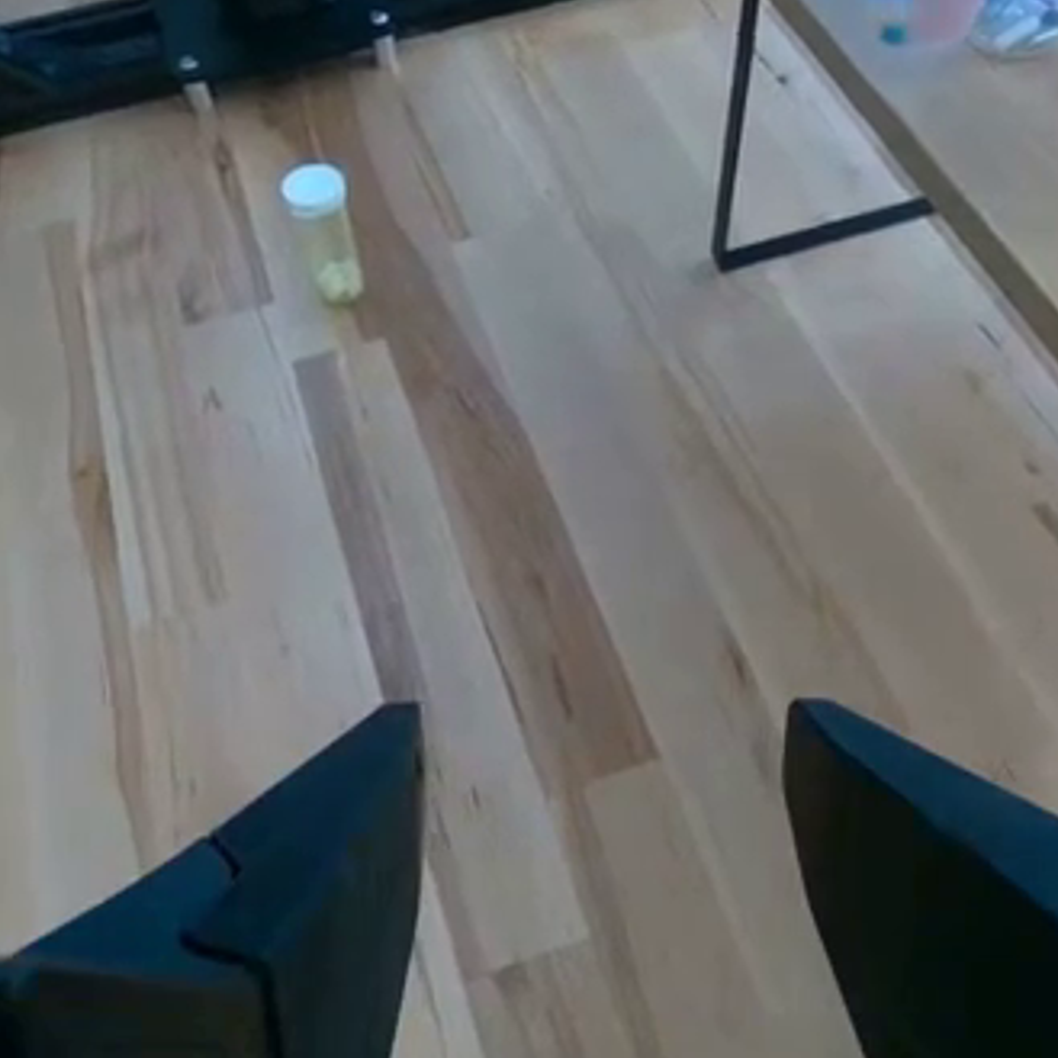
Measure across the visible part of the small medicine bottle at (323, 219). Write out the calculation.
Real size ≈ 6.3 cm
Edge pixels: (305, 165), (350, 299)
Size in pixels = √((350 - 305)² + (299 - 165)²) = 141 px
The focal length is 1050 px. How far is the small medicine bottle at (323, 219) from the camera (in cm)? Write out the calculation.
Depth = focal length × real size / size in pixels = 1050 × 6.3 / 141 = 46.9 cm
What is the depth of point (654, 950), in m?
0.336
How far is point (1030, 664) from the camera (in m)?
0.379
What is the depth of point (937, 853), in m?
0.074
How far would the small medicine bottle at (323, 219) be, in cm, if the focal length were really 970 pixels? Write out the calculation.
Depth = focal length × real size / size in pixels = 970 × 6.3 / 141 = 43.3 cm
